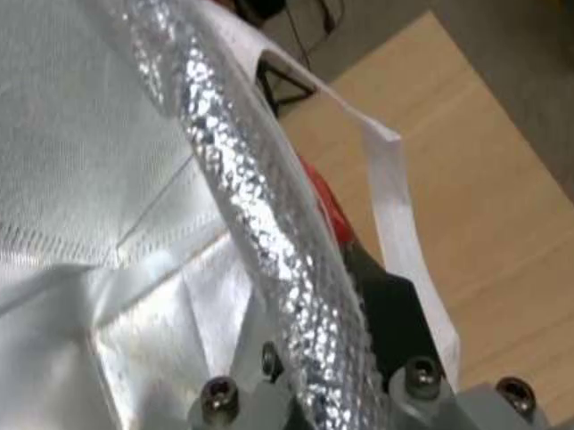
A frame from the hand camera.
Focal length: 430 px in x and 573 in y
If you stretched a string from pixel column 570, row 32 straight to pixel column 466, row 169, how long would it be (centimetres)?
135.0 cm.

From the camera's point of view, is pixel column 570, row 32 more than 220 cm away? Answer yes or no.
No.

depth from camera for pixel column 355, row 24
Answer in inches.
84.2 in.

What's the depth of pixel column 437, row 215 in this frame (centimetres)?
43.9 cm.

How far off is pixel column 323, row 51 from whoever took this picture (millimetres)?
2147 mm.

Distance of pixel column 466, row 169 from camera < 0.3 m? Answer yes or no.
No.

